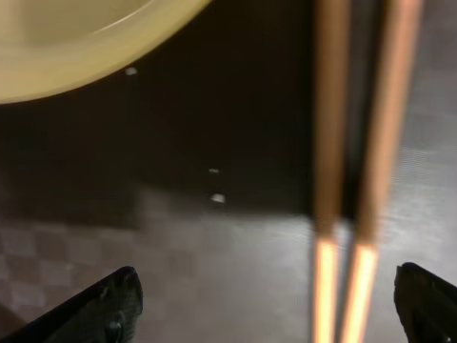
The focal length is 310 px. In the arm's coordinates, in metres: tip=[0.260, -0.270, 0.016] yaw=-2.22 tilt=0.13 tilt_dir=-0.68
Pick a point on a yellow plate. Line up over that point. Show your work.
Yellow plate: pixel (40, 47)
Going straight down, the gripper lands at: (261, 242)
Offset right in the picture: about -0.064 m
Offset up in the picture: about 0.068 m
Picture right, in the arm's axes = (cos(yaw), sin(yaw)) = (cos(-2.22), sin(-2.22)) = (-0.605, -0.797)
Picture up, in the arm's axes = (-sin(yaw), cos(yaw)) = (0.797, -0.605)
Move = offset right * picture right + offset up * picture up = -0.064 * (-0.605, -0.797) + 0.068 * (0.797, -0.605) = (0.093, 0.010) m
Goal = tip + move = (0.260, -0.270) + (0.093, 0.010) = (0.353, -0.260) m
Length of the move = sqrt(0.093^2 + 0.010^2) = 0.094 m
Lined up already (within 0.02 m)? 0.094 >= 0.02, so no
